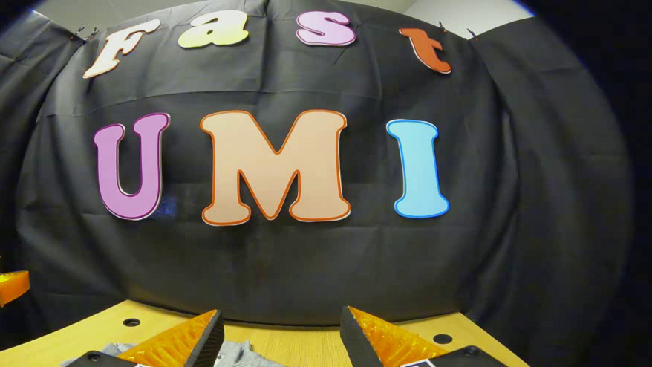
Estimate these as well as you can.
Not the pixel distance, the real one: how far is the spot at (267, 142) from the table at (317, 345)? 57.8 centimetres
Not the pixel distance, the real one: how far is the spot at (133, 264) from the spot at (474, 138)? 112.8 centimetres
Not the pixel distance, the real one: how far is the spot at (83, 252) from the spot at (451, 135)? 116.8 centimetres
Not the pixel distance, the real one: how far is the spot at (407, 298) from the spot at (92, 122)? 102.7 centimetres
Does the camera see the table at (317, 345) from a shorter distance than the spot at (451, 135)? yes
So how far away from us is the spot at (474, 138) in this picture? 68.0 centimetres
